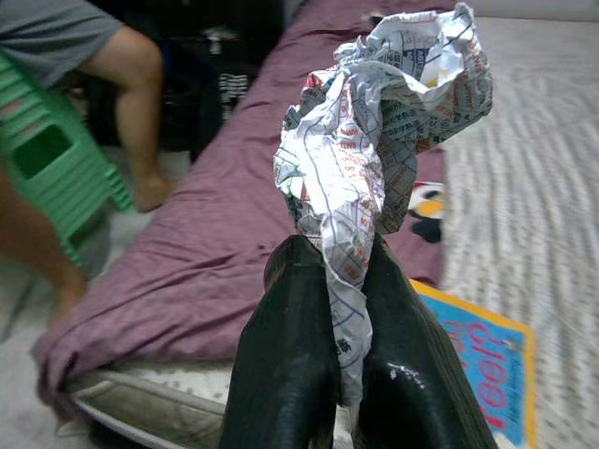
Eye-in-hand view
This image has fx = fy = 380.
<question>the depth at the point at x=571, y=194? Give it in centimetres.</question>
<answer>About 60.7 centimetres from the camera.</answer>
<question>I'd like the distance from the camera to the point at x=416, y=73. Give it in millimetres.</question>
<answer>Somewhere near 85 millimetres.</answer>
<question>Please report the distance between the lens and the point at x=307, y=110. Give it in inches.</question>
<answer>Roughly 3.7 inches.</answer>
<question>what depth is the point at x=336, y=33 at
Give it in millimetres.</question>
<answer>Somewhere near 997 millimetres.</answer>
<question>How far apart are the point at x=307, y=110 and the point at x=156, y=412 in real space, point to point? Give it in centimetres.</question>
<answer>Roughly 42.0 centimetres.</answer>
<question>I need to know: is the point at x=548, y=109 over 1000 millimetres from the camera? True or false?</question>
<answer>False</answer>
